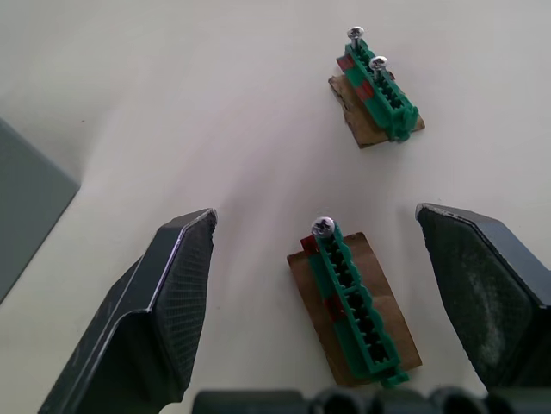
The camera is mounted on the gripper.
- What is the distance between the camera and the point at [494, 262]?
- 6.5 centimeters.
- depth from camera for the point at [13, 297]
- 12.2 centimeters.
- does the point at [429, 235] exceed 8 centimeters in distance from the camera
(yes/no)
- Yes.
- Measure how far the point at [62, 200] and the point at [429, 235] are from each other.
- 13.7 centimeters.
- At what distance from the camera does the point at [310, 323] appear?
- 10.3 centimeters.
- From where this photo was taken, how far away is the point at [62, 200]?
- 13.6 centimeters.
